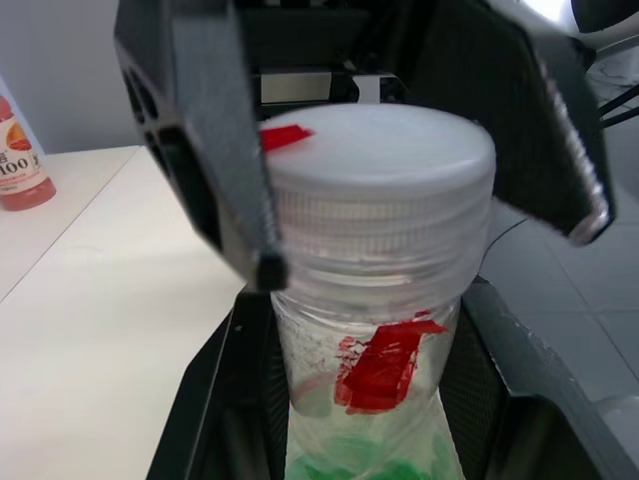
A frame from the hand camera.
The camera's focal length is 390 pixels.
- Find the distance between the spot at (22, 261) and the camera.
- about 39.7 cm
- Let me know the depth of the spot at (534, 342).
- about 6.1 cm
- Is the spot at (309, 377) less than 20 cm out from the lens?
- yep
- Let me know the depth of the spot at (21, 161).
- about 47.3 cm
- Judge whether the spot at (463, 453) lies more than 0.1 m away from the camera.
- nope
